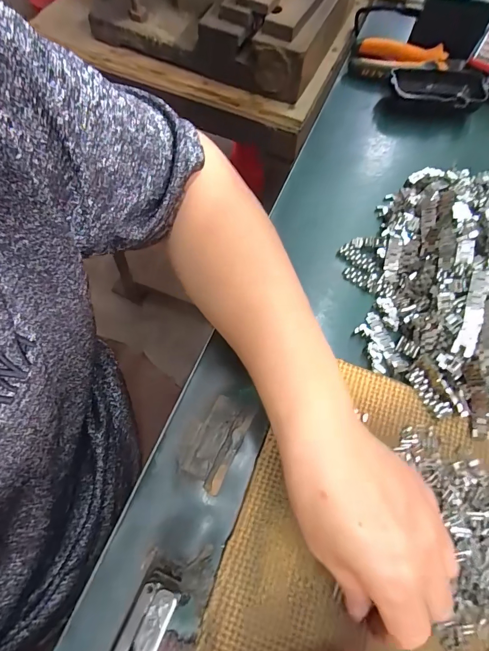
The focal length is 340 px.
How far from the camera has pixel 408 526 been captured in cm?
17.0

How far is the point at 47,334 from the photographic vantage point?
0.669 ft

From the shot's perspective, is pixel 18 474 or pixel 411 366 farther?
pixel 411 366

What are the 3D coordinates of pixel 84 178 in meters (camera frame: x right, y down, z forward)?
(-0.082, -0.076, 0.177)

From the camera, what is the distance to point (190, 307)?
107.2cm

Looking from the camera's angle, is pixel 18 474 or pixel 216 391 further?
pixel 216 391

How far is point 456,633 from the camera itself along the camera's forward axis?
0.730ft

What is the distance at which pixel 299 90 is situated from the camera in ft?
1.354

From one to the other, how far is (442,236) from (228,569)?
1.031 ft

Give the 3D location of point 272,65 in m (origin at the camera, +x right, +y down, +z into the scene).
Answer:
(0.032, -0.295, 0.391)

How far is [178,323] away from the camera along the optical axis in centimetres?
108.5

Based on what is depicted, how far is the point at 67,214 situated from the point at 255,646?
0.931ft

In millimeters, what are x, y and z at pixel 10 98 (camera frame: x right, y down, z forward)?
(-100, -97, 148)

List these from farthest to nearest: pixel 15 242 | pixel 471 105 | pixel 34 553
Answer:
pixel 471 105 > pixel 34 553 > pixel 15 242

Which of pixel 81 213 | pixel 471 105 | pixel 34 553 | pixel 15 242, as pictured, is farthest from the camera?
pixel 471 105

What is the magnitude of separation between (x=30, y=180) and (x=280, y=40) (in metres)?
0.357

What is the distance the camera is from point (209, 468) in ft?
0.846

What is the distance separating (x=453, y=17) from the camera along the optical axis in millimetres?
403

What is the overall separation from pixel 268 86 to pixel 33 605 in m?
0.562

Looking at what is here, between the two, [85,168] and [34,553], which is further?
[34,553]

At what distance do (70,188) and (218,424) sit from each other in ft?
0.622

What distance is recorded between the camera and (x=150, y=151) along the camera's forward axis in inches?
8.01

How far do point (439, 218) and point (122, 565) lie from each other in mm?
390
